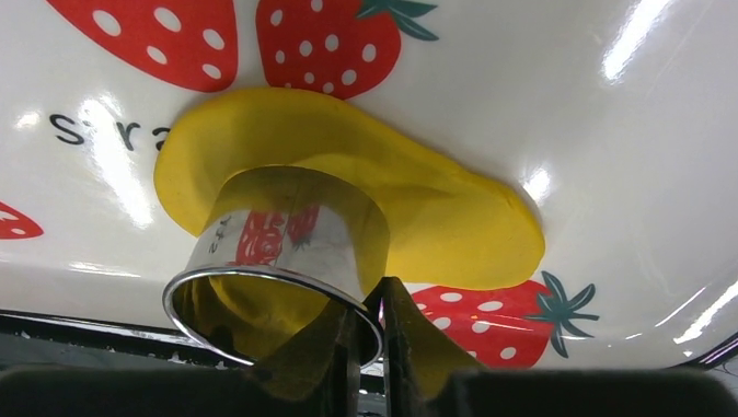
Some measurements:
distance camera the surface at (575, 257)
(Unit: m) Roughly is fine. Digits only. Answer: 0.16
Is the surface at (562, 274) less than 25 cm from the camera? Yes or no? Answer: Yes
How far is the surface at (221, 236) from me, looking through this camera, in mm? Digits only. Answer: 124
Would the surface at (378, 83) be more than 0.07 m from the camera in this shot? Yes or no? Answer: Yes
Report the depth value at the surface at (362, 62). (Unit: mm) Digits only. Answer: 113
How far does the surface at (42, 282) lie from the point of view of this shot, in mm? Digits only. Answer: 211
